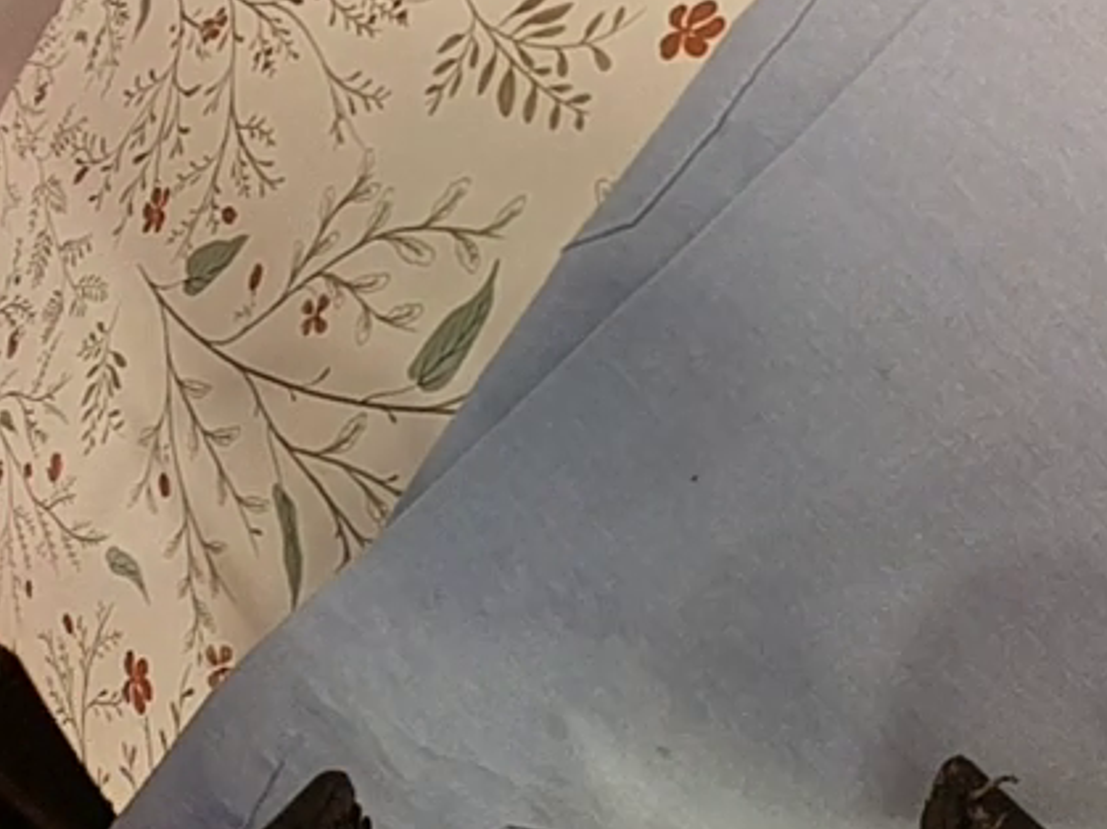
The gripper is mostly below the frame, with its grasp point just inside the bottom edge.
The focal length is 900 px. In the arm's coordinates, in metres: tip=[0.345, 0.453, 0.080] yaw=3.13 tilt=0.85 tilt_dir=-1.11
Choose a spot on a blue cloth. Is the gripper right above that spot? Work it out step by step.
Blue cloth: pixel (986, 397)
Going straight down, the gripper lands at: (802, 742)
Offset right in the image ≈ 0.036 m
Offset up in the image ≈ 0.056 m
Image right, in the arm's axes = (cos(yaw), sin(yaw)) = (cos(3.13), sin(3.13)) = (-1.000, 0.012)
Image up, in the arm's axes = (-sin(yaw), cos(yaw)) = (-0.012, -1.000)
Move = offset right · image right + offset up · image up = 0.036 · (-1.000, 0.012) + 0.056 · (-0.012, -1.000) = (-0.037, -0.056) m
New position = tip + move = (0.345, 0.453) + (-0.037, -0.056) = (0.308, 0.397) m
Distance to move = √((-0.037)² + (-0.056)²) = 0.067 m
Lined up (within 0.02 m)? 0.067 ≥ 0.02, so no
